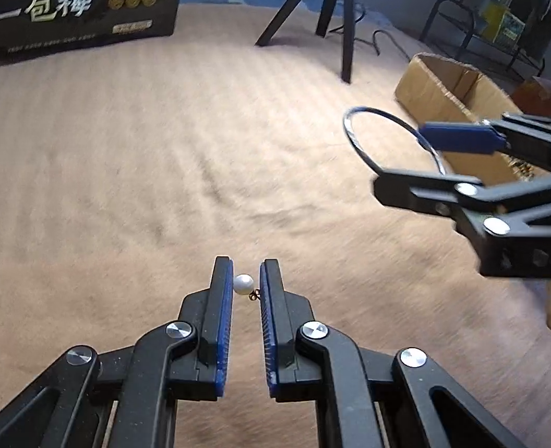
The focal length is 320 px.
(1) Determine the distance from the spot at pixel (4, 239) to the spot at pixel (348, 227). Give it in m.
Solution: 0.227 m
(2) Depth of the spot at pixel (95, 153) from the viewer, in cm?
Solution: 20.0 cm
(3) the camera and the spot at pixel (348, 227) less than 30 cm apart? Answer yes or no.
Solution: yes
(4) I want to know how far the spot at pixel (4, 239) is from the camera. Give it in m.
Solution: 0.144 m
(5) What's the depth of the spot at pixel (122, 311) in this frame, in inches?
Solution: 5.9 in
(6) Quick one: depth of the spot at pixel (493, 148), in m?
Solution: 0.161 m
